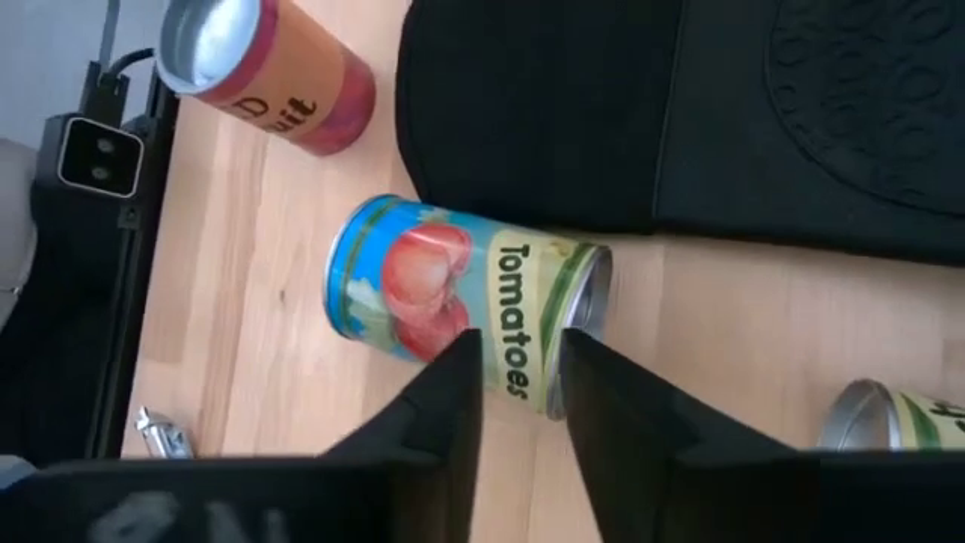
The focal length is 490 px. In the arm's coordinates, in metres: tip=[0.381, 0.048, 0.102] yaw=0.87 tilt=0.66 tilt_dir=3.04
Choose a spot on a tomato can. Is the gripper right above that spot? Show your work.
Tomato can: pixel (882, 417)
Where the gripper would land: (610, 356)
Gap right in the image ≈ 0.082 m
Gap up in the image ≈ -0.017 m
Image right, in the arm's axes = (cos(yaw), sin(yaw)) = (cos(0.87), sin(0.87)) = (0.645, 0.764)
Image up, in the arm's axes = (-sin(yaw), cos(yaw)) = (-0.764, 0.645)
Move = gap right × image right + gap up × image up = 0.082 × (0.645, 0.764) + (-0.017) × (-0.764, 0.645) = (0.066, 0.052) m
New position = tip + move = (0.381, 0.048) + (0.066, 0.052) = (0.447, 0.100) m
Distance to move = √(0.066² + 0.052²) = 0.084 m
Lined up (within 0.02 m)? 0.084 ≥ 0.02, so no
